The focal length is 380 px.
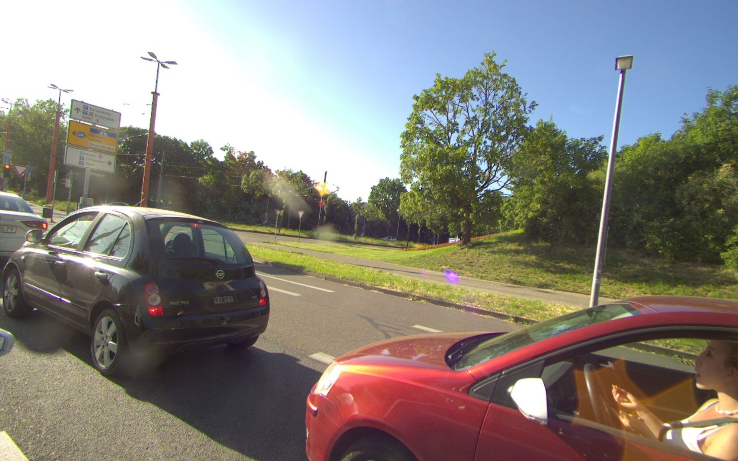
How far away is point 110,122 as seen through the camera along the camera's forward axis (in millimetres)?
20590

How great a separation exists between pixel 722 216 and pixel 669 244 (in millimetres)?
2162

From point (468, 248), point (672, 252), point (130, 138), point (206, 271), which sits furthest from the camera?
point (130, 138)

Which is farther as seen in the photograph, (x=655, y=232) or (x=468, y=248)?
(x=468, y=248)

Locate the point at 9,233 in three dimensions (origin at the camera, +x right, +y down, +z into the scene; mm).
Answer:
(-6802, -138, 7133)

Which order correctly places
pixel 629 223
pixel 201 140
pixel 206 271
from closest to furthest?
pixel 206 271, pixel 629 223, pixel 201 140

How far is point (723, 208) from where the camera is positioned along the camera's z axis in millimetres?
16462

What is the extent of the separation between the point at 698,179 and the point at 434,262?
13.3 m

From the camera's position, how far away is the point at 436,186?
22.3m

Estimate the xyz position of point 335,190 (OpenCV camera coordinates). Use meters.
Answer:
(-5.76, -8.05, 62.80)

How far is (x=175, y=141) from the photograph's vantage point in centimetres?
6609

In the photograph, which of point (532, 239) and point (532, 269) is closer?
point (532, 269)

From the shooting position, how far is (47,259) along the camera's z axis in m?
4.17

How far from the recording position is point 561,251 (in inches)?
770

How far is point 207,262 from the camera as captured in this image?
3820mm

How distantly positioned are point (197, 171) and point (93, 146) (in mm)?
49855

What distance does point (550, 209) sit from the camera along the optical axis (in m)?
21.3

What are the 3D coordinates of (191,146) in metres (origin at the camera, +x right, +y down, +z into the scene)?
(-34.40, -17.55, 73.03)

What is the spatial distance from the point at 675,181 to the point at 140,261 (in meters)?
24.0

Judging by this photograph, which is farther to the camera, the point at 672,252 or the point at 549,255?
the point at 549,255

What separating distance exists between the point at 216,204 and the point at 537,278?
6616 cm

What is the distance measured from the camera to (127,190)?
6197 centimetres

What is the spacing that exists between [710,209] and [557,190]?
19.9ft
